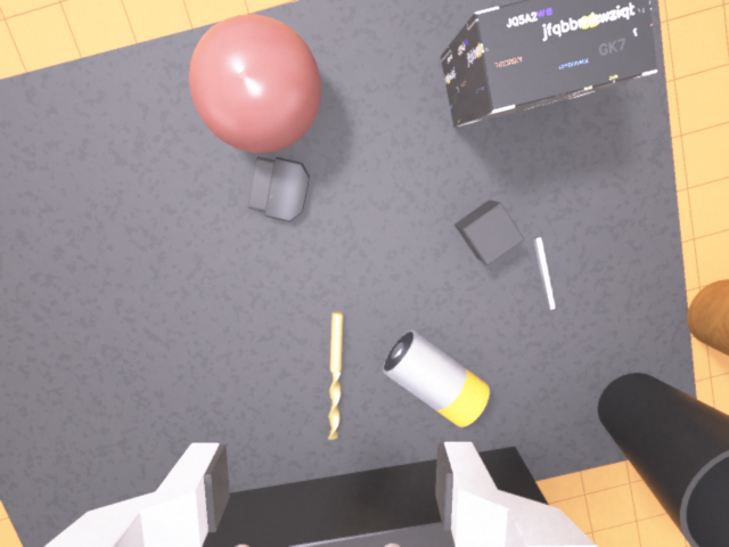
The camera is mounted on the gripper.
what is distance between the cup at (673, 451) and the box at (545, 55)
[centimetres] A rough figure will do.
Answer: ~21cm
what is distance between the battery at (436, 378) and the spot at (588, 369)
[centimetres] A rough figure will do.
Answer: ~11cm
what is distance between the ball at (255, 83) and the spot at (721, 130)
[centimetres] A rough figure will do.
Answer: ~28cm
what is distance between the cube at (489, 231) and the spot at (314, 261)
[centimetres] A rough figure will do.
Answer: ~11cm
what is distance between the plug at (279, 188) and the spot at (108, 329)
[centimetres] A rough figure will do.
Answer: ~15cm
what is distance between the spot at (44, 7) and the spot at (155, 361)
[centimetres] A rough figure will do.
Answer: ~22cm
